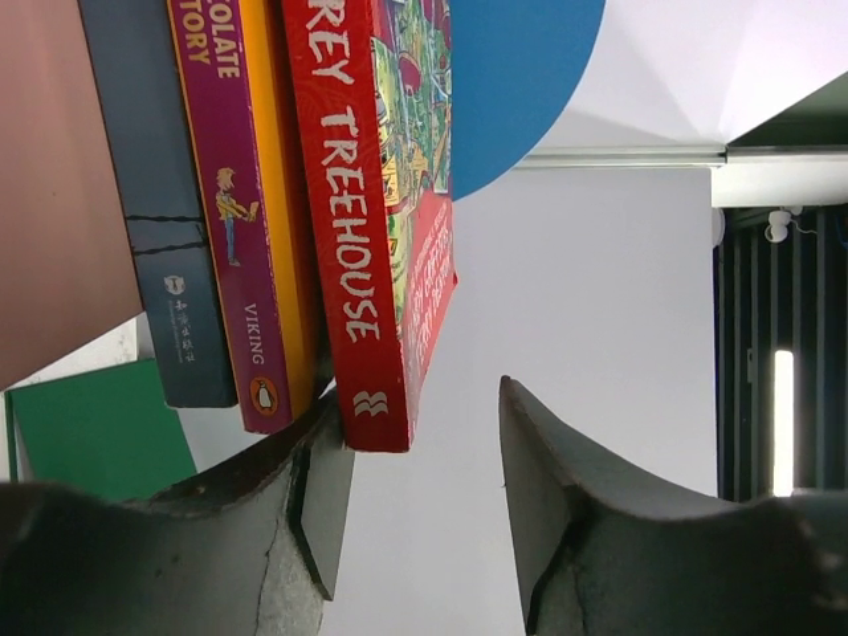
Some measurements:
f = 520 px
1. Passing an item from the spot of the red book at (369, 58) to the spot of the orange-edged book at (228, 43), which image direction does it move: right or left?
left
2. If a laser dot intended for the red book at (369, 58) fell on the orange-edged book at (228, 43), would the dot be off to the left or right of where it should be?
left
